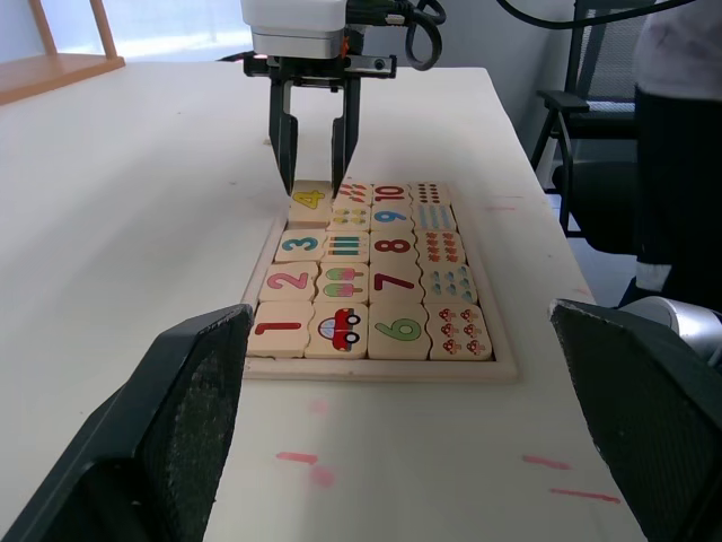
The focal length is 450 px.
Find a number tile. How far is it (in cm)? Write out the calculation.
Pixel: (397, 333)
Endpoints: (369, 330), (426, 332)
Apparent size = sqrt((426 - 369)^2 + (332 - 330)^2) = 57 px
Physical size ≈ 2.6 cm
Depth = focal length * physical size / apparent size = 450 * 2.6 / 57 = 20.5 cm
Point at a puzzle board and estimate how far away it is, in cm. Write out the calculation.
Pixel: (369, 288)
Endpoints: (251, 279), (489, 283)
Apparent size = sqrt((489 - 251)^2 + (283 - 279)^2) = 238 px
Physical size ≈ 13.1 cm
Depth = focal length * physical size / apparent size = 450 * 13.1 / 238 = 24.8 cm
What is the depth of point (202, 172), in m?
0.371
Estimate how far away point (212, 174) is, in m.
0.368
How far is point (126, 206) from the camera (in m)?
0.323
